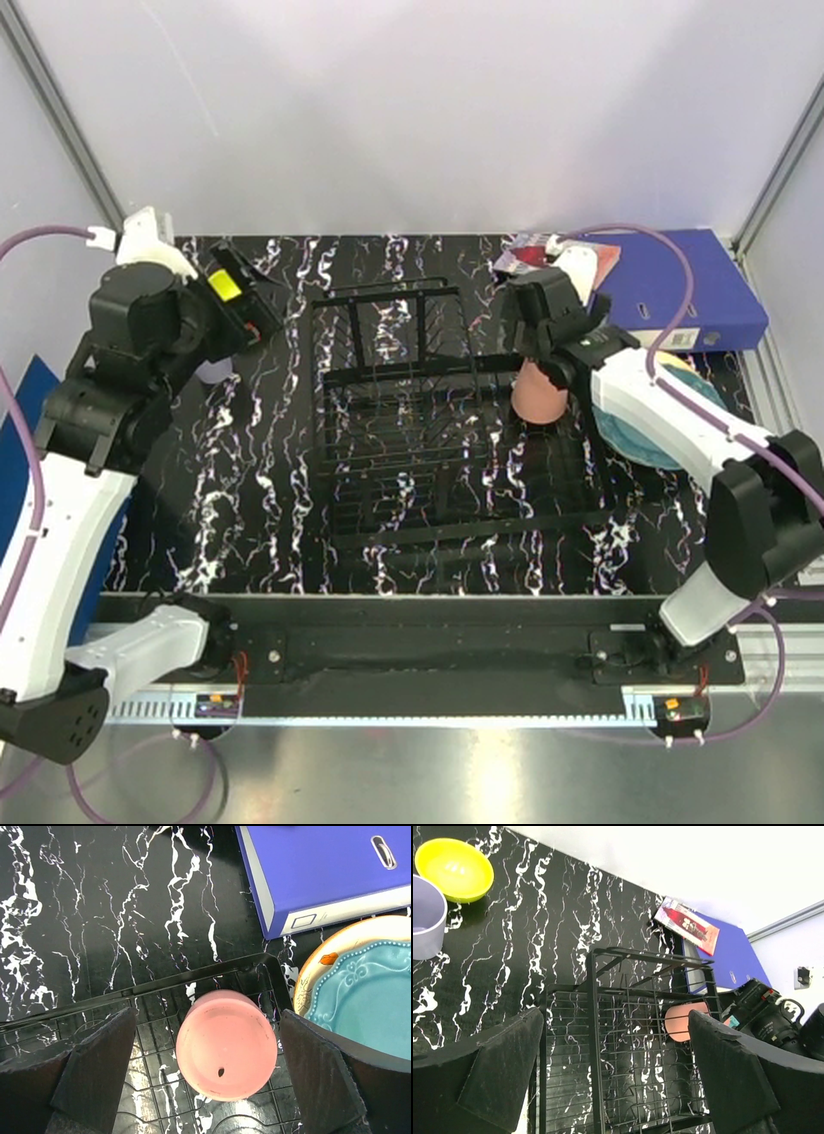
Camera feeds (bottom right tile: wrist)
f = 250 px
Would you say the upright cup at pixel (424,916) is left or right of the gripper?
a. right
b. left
b
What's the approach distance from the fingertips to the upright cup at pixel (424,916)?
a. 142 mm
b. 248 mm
b
